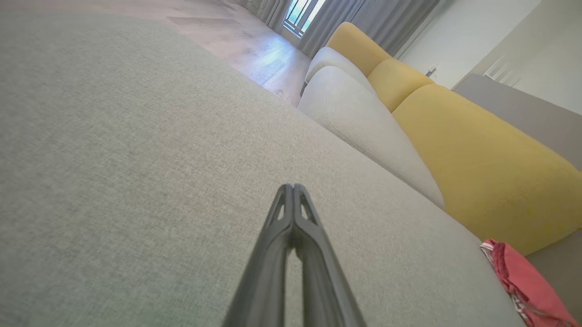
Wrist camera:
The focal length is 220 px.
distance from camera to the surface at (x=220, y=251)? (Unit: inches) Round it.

It's 6 in away.

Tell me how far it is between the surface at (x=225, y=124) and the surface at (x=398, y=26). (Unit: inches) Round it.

It comes to 146 in.

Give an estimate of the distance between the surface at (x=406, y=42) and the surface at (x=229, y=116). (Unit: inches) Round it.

145 in

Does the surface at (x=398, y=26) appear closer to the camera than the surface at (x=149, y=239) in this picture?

Nope

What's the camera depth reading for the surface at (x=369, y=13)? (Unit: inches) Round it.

116 in or so.

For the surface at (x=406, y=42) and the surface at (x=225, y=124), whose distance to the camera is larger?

The surface at (x=406, y=42) is the more distant one.

